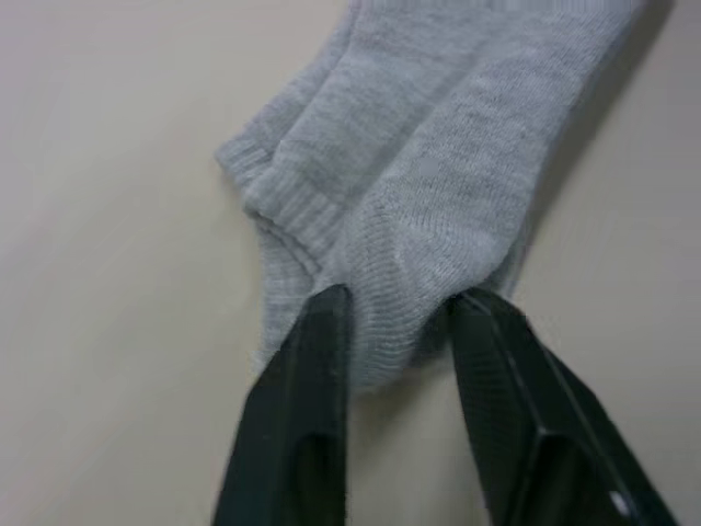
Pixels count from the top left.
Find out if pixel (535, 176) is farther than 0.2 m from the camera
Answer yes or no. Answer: No.
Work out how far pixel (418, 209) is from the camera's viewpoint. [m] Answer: 0.100 m.
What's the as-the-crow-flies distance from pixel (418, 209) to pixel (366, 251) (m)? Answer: 0.016 m.
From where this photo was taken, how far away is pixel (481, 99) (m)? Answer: 0.111 m.
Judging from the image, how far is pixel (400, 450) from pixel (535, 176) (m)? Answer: 0.073 m.
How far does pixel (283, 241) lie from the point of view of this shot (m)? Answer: 0.117 m.
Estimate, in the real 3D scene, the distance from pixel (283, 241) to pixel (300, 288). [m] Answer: 0.016 m.
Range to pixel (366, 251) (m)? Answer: 0.098 m.
